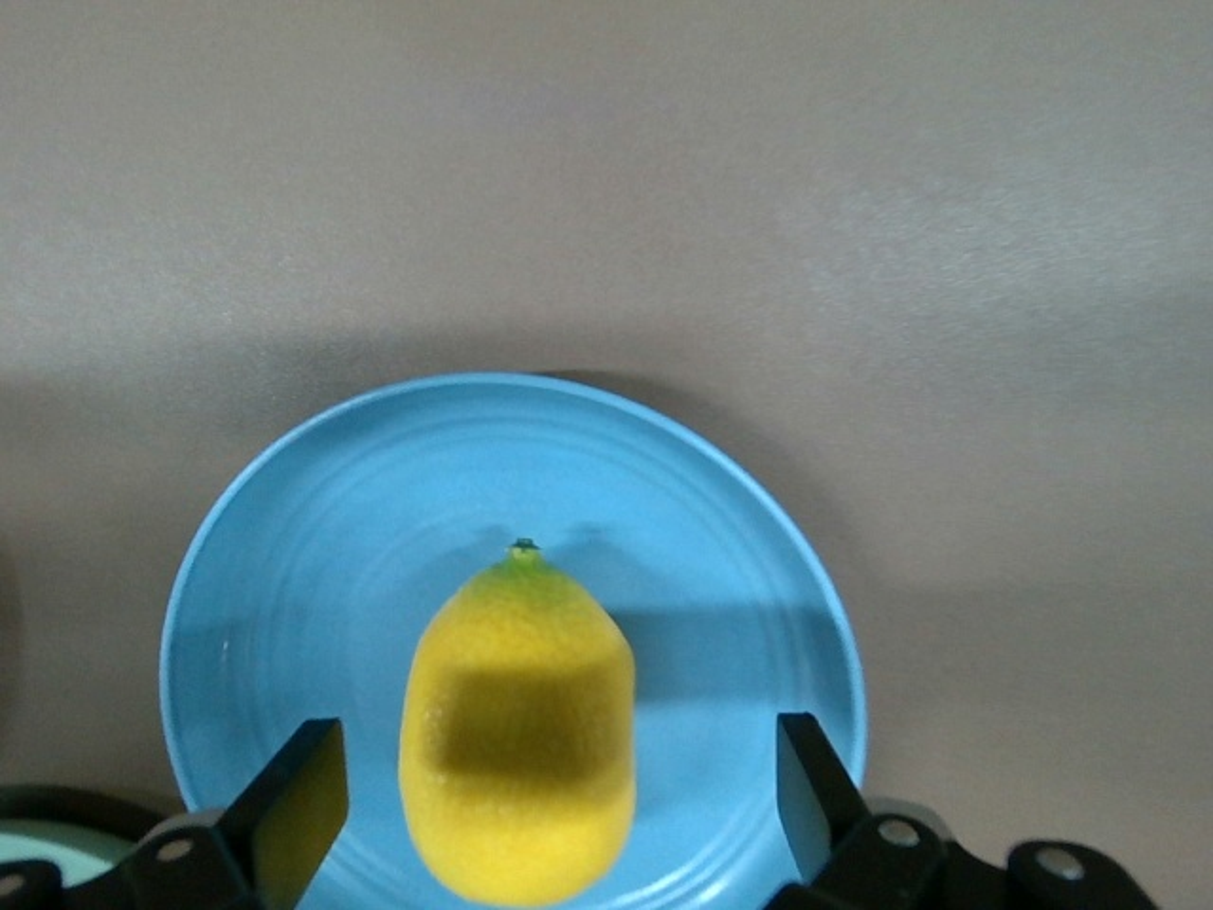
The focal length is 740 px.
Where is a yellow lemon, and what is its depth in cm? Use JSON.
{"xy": [516, 742], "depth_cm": 16.2}
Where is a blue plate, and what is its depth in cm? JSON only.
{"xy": [742, 571], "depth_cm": 19.9}
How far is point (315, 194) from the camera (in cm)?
20.6
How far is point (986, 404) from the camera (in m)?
0.199
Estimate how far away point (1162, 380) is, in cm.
19.4
